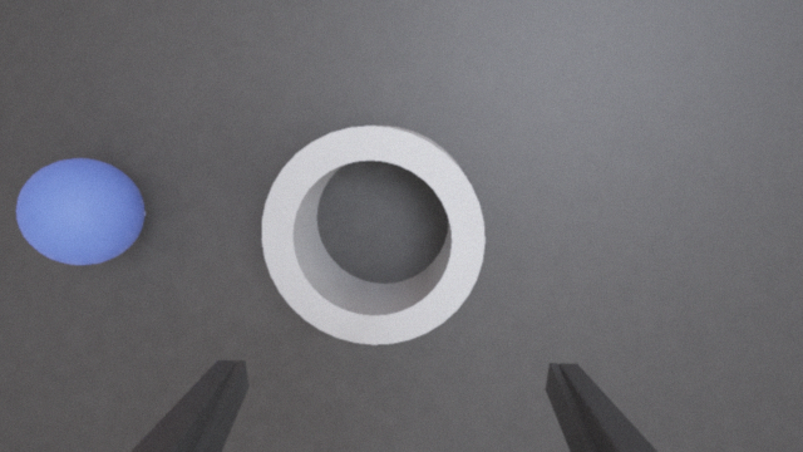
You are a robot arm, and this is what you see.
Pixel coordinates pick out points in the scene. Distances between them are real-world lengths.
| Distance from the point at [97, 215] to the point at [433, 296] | 169 mm |
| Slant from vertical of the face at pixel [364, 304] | 0 degrees |
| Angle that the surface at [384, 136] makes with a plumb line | 90 degrees |
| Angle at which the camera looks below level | 77 degrees |
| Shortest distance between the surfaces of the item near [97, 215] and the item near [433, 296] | 75 mm |
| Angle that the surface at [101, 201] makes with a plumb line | 34 degrees |
